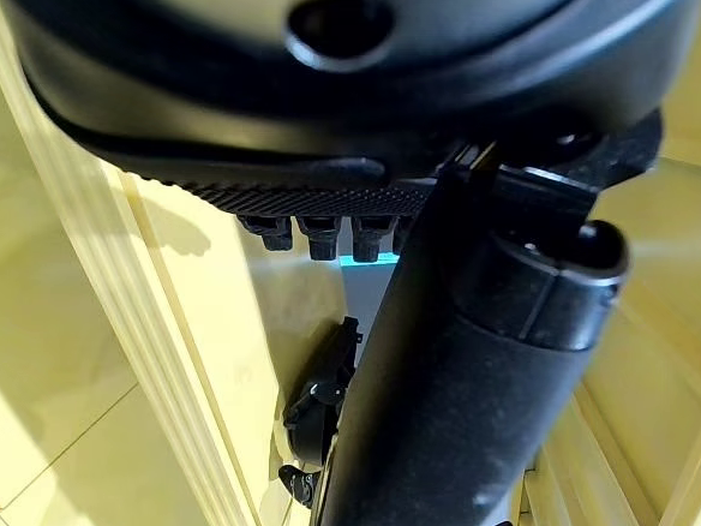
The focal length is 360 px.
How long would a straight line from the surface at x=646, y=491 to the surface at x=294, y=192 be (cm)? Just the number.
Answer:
40.4
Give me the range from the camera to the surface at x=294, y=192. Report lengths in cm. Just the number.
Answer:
7.7
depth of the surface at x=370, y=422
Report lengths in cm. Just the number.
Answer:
7.3
